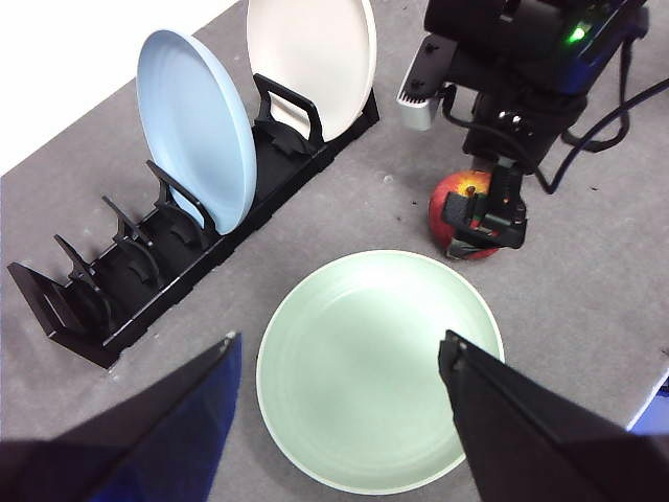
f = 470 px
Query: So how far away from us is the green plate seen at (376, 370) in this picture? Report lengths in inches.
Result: Roughly 15.8 in.
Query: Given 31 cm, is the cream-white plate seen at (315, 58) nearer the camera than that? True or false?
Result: false
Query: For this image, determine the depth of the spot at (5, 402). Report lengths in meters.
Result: Its depth is about 0.477 m.
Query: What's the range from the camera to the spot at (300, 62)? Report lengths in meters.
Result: The depth is 0.540 m.
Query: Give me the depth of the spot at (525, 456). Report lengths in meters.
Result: Around 0.087 m.
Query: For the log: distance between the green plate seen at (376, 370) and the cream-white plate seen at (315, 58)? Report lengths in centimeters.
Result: That's roughly 34.6 cm.
